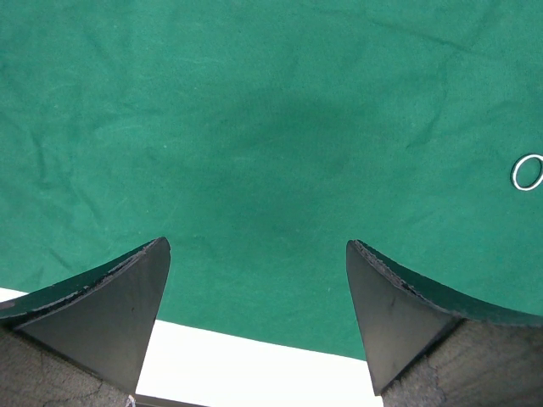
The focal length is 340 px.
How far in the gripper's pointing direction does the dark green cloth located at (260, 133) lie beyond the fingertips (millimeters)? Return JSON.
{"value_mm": 130}
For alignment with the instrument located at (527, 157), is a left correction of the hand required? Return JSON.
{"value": false}
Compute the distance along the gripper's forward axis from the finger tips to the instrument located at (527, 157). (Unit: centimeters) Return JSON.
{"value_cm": 12.6}
